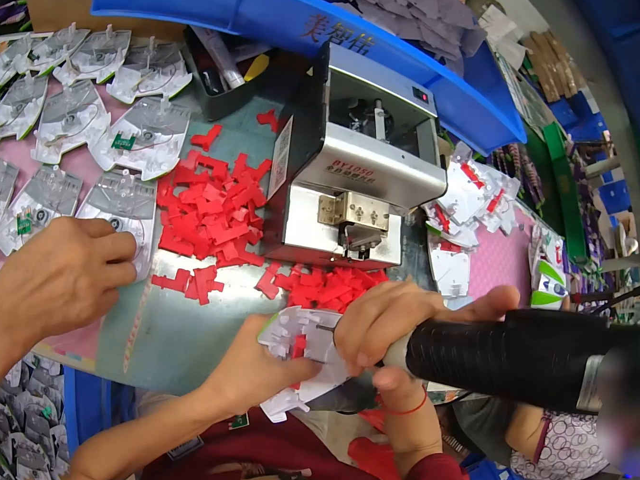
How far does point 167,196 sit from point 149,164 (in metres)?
0.039

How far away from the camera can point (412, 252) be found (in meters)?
0.401

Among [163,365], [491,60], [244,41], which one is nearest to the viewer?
[163,365]

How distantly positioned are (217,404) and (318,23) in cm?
33.1

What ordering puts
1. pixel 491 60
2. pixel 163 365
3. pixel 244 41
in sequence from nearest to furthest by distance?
1. pixel 163 365
2. pixel 244 41
3. pixel 491 60

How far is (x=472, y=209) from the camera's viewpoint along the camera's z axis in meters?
0.404

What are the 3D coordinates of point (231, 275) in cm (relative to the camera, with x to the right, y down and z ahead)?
(-9.0, 3.6, 28.9)

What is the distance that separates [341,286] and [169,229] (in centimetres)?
18.5

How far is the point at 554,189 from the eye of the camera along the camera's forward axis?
31.38 inches

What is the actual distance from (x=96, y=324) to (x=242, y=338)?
154 mm

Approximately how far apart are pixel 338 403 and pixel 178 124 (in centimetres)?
36.8

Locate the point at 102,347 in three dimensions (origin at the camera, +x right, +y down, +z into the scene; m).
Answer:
(-0.211, 0.103, 0.214)

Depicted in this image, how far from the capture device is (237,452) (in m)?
0.288

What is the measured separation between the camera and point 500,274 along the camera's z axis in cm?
49.9

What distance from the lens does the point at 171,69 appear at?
11.29 inches

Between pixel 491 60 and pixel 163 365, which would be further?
pixel 491 60

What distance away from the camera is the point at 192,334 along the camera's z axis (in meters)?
0.260

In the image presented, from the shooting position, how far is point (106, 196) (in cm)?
23.4

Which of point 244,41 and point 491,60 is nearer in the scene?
point 244,41

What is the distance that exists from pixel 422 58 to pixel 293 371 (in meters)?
0.302

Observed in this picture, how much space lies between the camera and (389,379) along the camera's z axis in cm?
13.0

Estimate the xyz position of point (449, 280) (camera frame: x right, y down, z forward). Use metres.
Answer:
(0.188, 0.055, 0.393)
